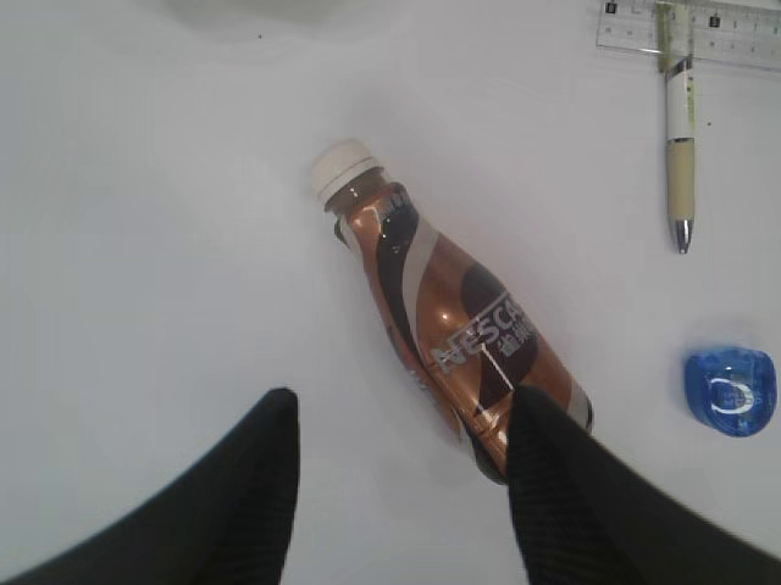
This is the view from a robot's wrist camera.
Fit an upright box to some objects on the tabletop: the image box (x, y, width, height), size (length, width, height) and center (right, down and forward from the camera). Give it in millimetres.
1. blue plastic bottle cap: [685, 347, 92, 89]; [39, 36, 20]; [158, 45, 289] mm

